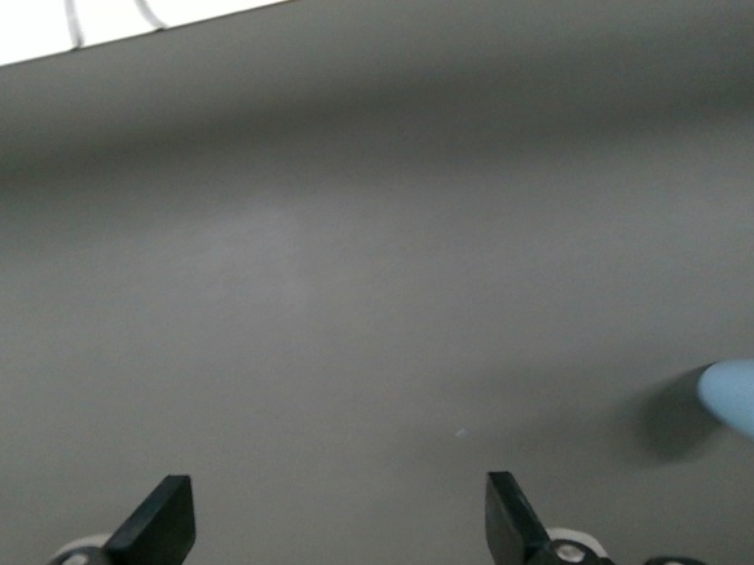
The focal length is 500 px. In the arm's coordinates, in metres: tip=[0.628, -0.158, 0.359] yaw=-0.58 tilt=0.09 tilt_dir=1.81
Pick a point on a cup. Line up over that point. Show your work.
Cup: pixel (746, 405)
Spot straight below the gripper: (387, 367)
Gap right in the image: about 0.325 m
Gap up in the image: about -0.030 m
Image right, in the arm's axes = (cos(yaw), sin(yaw)) = (cos(-0.58), sin(-0.58)) = (0.836, -0.548)
Image up, in the arm's axes = (-sin(yaw), cos(yaw)) = (0.548, 0.836)
Move = gap right * image right + gap up * image up = 0.325 * (0.836, -0.548) + (-0.030) * (0.548, 0.836) = (0.255, -0.203) m
Goal = tip + move = (0.628, -0.158) + (0.255, -0.203) = (0.883, -0.361) m
Length of the move = sqrt(0.255^2 + (-0.203)^2) = 0.326 m
Already lined up (within 0.02 m)? 0.326 >= 0.02, so no
